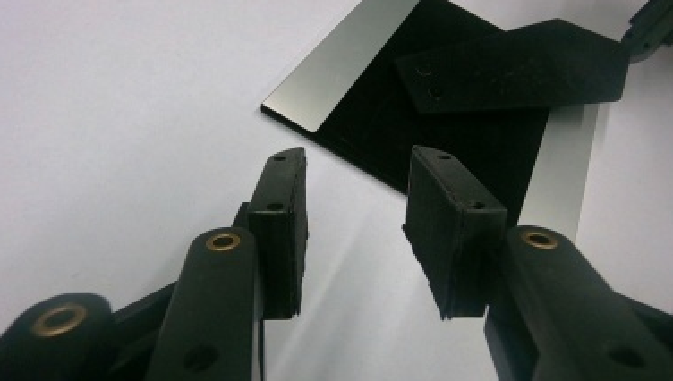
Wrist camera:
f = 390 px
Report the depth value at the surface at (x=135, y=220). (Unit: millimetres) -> I'd estimate 144 millimetres.
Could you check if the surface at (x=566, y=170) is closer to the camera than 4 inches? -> no
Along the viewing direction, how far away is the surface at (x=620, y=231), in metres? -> 0.199 metres, roughly.
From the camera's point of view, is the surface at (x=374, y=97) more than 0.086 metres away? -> yes
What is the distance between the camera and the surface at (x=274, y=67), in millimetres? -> It's about 201 millimetres away.
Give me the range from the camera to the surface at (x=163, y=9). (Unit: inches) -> Roughly 8.1 inches.
